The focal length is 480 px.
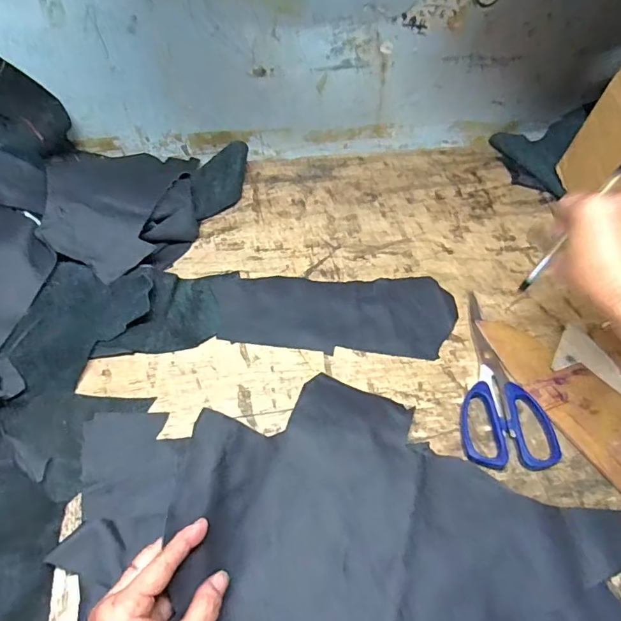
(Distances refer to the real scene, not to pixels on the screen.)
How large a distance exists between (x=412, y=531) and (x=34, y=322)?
37.8 cm

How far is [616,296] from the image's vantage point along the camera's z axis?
32.4 cm

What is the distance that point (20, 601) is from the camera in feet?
1.09

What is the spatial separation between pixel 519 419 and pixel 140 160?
487 mm

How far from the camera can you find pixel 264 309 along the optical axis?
0.49 metres

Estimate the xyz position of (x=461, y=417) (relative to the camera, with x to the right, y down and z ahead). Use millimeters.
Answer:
(137, 97, 434)

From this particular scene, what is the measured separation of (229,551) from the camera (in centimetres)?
34.5

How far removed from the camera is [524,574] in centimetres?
36.2

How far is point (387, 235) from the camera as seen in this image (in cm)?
56.7

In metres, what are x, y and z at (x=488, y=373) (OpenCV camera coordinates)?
(0.170, 0.061, 0.457)

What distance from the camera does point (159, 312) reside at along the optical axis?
474mm

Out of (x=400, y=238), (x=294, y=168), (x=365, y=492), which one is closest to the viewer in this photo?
(x=365, y=492)

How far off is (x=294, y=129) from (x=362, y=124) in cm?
9.3

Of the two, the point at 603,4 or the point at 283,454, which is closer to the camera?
the point at 283,454

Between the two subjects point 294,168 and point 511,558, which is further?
point 294,168

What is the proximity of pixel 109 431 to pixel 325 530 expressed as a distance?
198mm

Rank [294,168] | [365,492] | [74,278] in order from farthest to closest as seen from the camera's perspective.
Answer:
[294,168] > [74,278] > [365,492]

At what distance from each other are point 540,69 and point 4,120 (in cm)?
67.9

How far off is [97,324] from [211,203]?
0.20 metres

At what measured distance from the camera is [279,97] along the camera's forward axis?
23.32 inches

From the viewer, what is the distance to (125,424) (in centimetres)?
41.3

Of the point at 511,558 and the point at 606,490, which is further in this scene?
the point at 606,490

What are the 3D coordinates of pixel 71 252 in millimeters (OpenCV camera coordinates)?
(-238, -57, 477)
